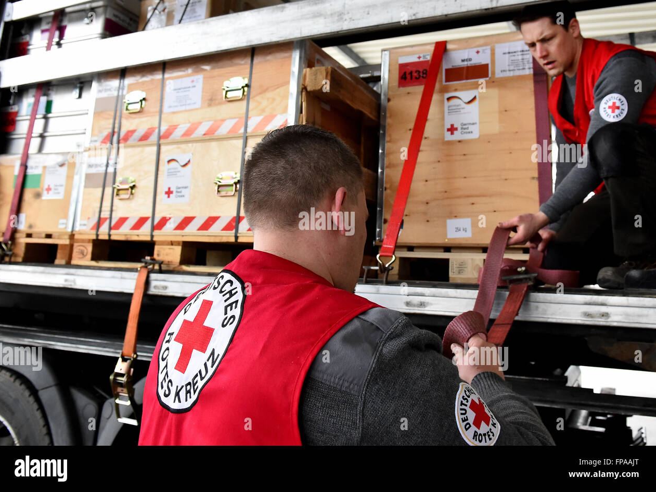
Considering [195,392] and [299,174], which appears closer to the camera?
[195,392]

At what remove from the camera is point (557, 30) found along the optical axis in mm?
2290

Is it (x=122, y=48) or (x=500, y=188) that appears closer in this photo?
(x=500, y=188)

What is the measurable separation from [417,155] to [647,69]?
110 cm

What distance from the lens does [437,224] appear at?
275cm

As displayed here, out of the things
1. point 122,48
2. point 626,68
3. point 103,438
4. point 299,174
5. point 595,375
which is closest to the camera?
point 299,174

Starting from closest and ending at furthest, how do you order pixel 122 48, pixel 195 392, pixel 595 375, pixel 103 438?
pixel 195 392, pixel 103 438, pixel 122 48, pixel 595 375

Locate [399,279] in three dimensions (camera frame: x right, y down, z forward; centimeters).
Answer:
(41, 19, 278)

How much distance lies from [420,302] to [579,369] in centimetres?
189

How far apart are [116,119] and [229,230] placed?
4.09 ft

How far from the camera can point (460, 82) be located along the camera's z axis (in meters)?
2.81

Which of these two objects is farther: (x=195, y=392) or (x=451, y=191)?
(x=451, y=191)

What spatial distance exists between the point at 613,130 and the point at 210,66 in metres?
2.21

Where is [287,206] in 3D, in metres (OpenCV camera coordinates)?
(-0.11, -0.11, 1.31)

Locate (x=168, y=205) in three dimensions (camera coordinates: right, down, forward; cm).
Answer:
(-98, -25, 294)

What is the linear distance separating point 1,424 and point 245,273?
2.76 meters

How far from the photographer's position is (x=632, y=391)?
617 cm

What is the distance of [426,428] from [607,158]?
5.19ft

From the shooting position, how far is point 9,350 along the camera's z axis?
121 inches

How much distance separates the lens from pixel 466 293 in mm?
2004

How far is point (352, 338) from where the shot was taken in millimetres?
994

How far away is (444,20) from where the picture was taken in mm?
2379
